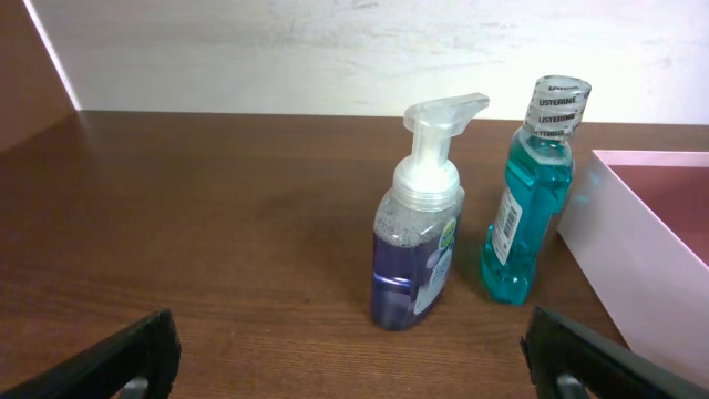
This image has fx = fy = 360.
The teal bottle lies at roughly 23.3 cm from the camera.
The estimated length of the teal bottle is 17.3 cm.
